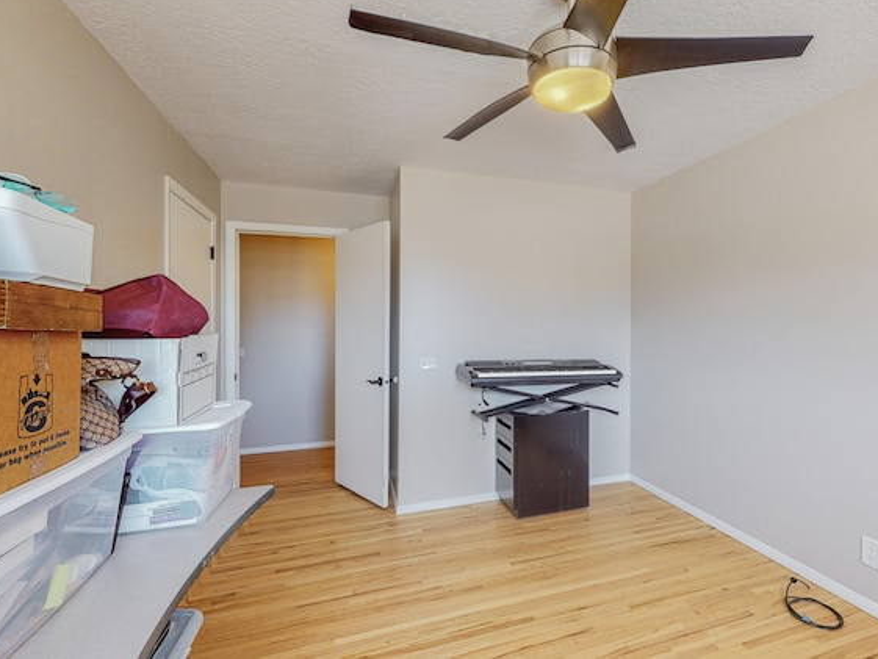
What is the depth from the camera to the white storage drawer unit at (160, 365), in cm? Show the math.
Opposite edges: (82, 350), (218, 350)
True size across the view ≈ 39.4 cm
Apparent size = 218 − 82 = 136 px
Focal length ≈ 440 px
Distance from the camera = focal length × true size / apparent size = 440 × 39.4 / 136 = 127.5 cm
